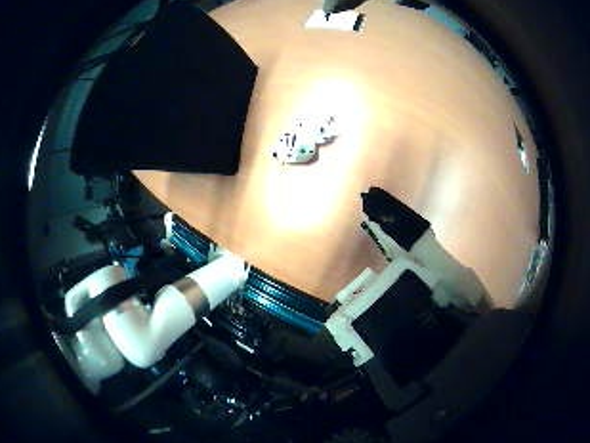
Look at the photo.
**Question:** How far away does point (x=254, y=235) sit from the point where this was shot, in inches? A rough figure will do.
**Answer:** around 11 in

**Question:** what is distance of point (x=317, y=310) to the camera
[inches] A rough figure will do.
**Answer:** around 13 in

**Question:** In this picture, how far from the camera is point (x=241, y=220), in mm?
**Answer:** around 295 mm

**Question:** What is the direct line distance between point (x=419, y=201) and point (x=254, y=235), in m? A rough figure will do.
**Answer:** around 0.32 m

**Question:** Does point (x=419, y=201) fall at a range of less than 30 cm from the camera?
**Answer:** yes

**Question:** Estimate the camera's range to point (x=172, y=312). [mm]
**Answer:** around 168 mm

